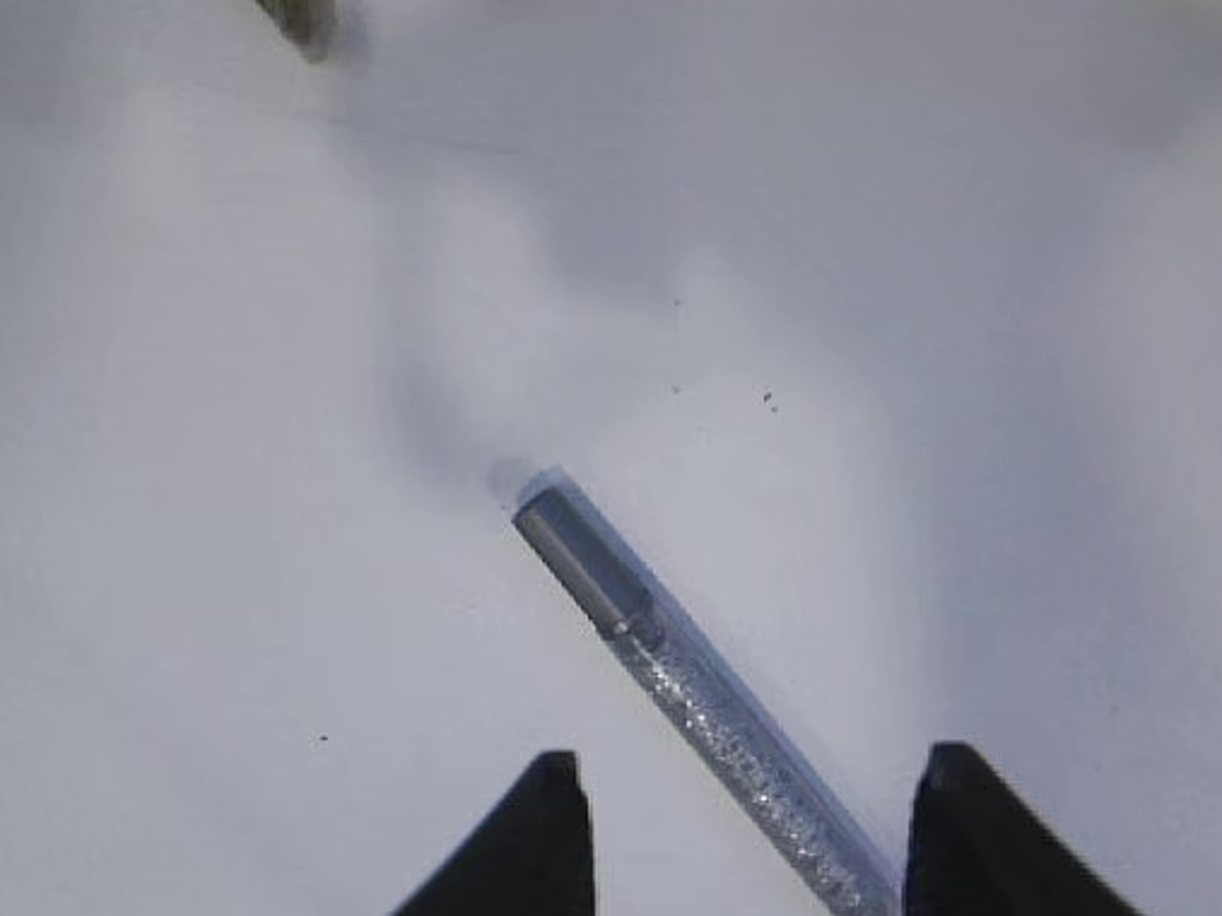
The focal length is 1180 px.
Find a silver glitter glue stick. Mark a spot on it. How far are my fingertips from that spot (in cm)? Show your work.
Where the fingertips would meet: pixel (746, 781), depth ≈ 12.1 cm
Silver glitter glue stick: pixel (707, 714), depth ≈ 25.2 cm
Forward = object depth - fingertip depth = 25.2 - 12.1 = 13.1 cm
Right of the fingertips ≈ -1.0 cm
Down from the fingertips ≈ 1.3 cm
Distance = √(forward² + right² + down²) = √(13.1² + (-1.0)² + 1.3²) = 13.2 cm
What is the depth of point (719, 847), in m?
0.273
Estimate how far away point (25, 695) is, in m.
0.255
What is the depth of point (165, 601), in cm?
25.1
